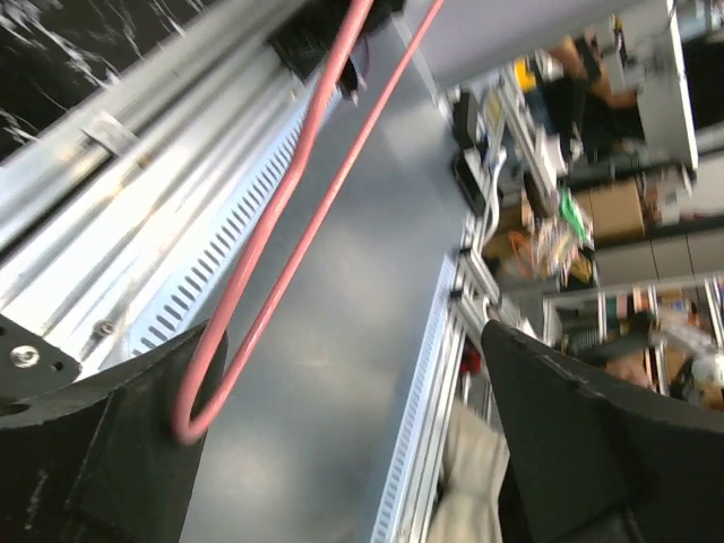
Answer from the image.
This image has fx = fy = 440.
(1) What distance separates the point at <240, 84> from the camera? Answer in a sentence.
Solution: The distance from the camera to the point at <240, 84> is 47.7 cm.
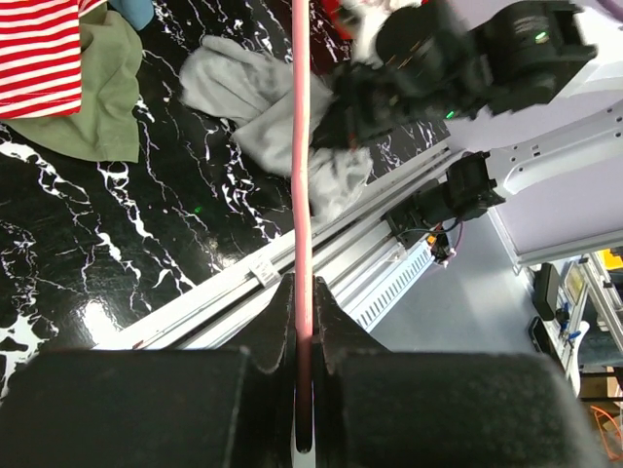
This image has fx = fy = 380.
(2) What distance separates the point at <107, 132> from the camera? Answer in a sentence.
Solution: The distance from the camera to the point at <107, 132> is 35.3 cm.
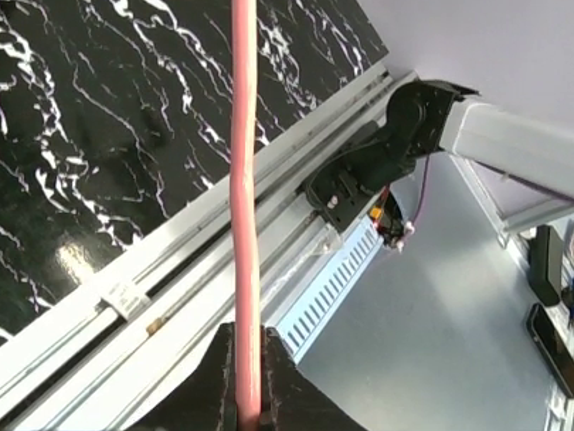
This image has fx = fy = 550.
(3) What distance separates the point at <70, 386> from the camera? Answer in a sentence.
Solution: The distance from the camera to the point at <70, 386> is 34.6 cm.
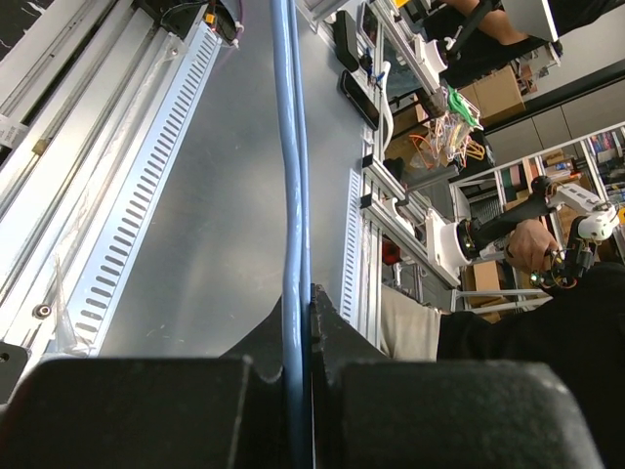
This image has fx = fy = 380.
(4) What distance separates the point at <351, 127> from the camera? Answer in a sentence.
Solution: The distance from the camera to the point at <351, 127> is 83.0 cm.
